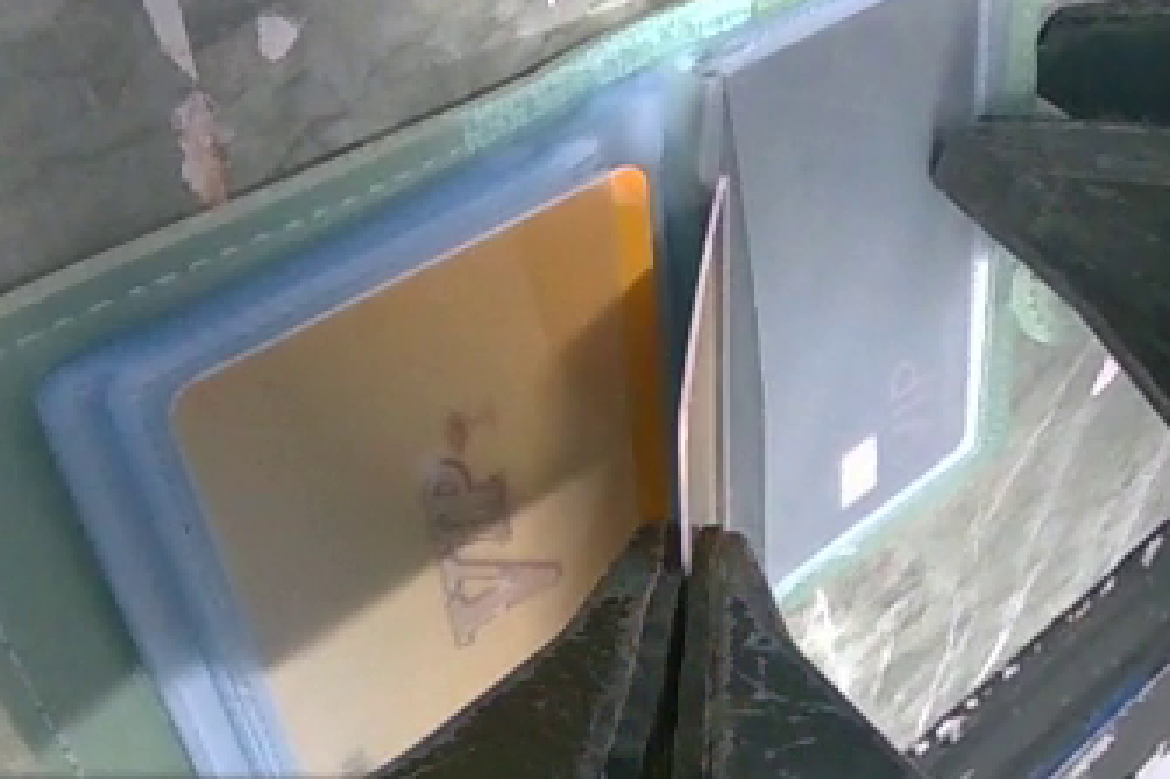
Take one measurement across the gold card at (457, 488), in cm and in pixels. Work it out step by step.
Physical size ≈ 5.5 cm
Edge pixels: (238, 598), (662, 386)
Size in pixels = √((662 − 238)² + (598 − 386)²) = 474 px
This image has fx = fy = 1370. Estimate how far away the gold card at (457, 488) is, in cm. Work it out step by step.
Depth = focal length × physical size / size in pixels = 1370 × 5.5 / 474 = 15.9 cm
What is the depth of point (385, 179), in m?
0.134
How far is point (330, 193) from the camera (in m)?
0.130
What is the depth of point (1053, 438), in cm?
28.1
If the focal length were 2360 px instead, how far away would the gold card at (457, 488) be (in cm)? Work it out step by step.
Depth = focal length × physical size / size in pixels = 2360 × 5.5 / 474 = 27.4 cm
